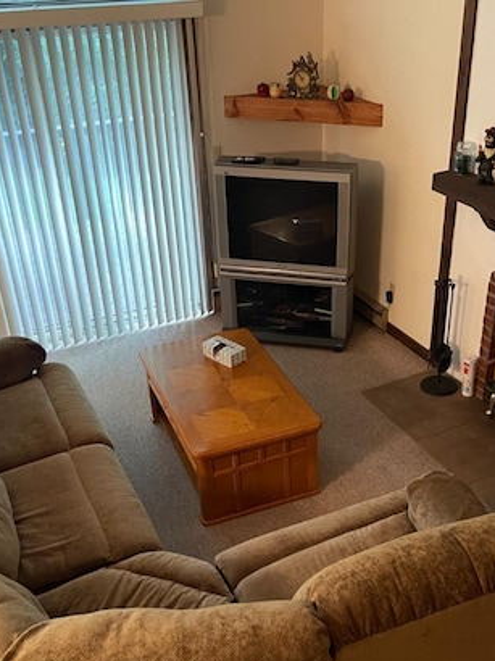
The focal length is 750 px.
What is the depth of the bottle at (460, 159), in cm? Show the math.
Edge pixels: (463, 141), (460, 174)
Actual size ≈ 17.0 cm
Apparent size = √((463 - 460)² + (174 - 141)²) = 33 px
Depth = focal length × actual size / apparent size = 750 × 17.0 / 33 = 386.4 cm
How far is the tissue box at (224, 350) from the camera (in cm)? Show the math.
Edge pixels: (202, 342), (245, 361)
Actual size ≈ 23.9 cm
Apparent size = √((245 - 202)² + (361 - 342)²) = 47 px
Depth = focal length × actual size / apparent size = 750 × 23.9 / 47 = 381.4 cm
